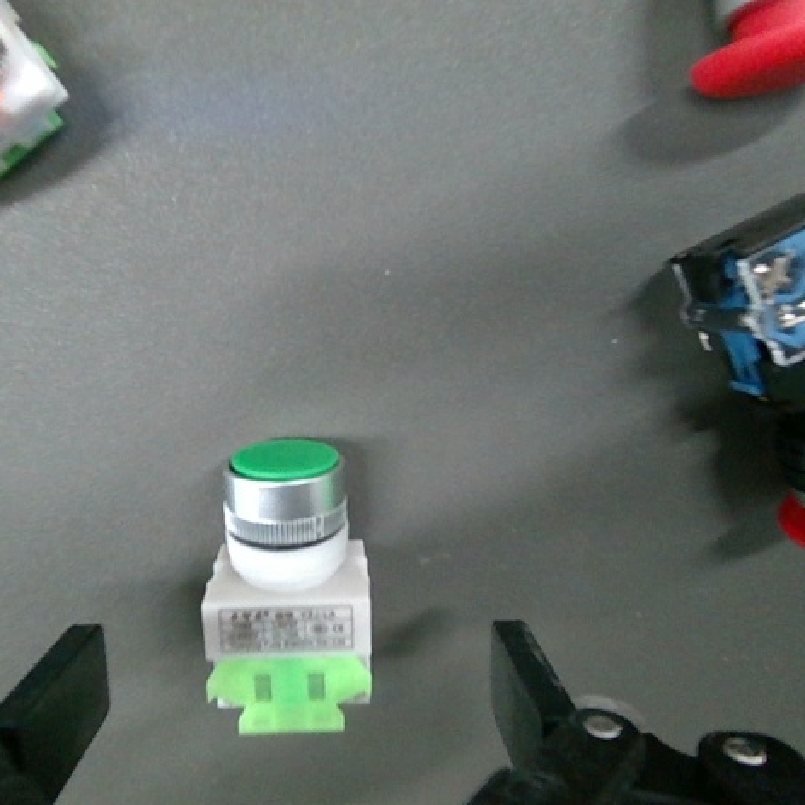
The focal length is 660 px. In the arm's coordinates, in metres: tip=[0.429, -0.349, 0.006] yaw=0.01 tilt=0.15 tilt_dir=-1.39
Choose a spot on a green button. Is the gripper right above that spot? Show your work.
Green button: pixel (285, 589)
Where the gripper would land: (301, 666)
Gap right in the image ≈ -0.003 m
Gap up in the image ≈ 0.028 m
Image right, in the arm's axes = (cos(yaw), sin(yaw)) = (cos(0.01), sin(0.01)) = (1.000, 0.010)
Image up, in the arm's axes = (-sin(yaw), cos(yaw)) = (-0.010, 1.000)
Move = gap right × image right + gap up × image up = -0.003 × (1.000, 0.010) + 0.028 × (-0.010, 1.000) = (-0.003, 0.028) m
Goal = tip + move = (0.429, -0.349) + (-0.003, 0.028) = (0.426, -0.321) m
Length of the move = √((-0.003)² + 0.028²) = 0.028 m
Lined up (within 0.02 m)? 0.028 ≥ 0.02, so no
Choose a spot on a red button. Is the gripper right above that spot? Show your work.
Red button: pixel (799, 53)
Where the gripper would land: (301, 666)
Gap right in the image ≈ 0.092 m
Gap up in the image ≈ 0.133 m
Image right, in the arm's axes = (cos(yaw), sin(yaw)) = (cos(0.01), sin(0.01)) = (1.000, 0.010)
Image up, in the arm's axes = (-sin(yaw), cos(yaw)) = (-0.010, 1.000)
Move = gap right × image right + gap up × image up = 0.092 × (1.000, 0.010) + 0.133 × (-0.010, 1.000) = (0.091, 0.134) m
Goal = tip + move = (0.429, -0.349) + (0.091, 0.134) = (0.520, -0.215) m
Length of the move = √(0.091² + 0.134²) = 0.162 m
Lined up (within 0.02 m)? 0.162 ≥ 0.02, so no
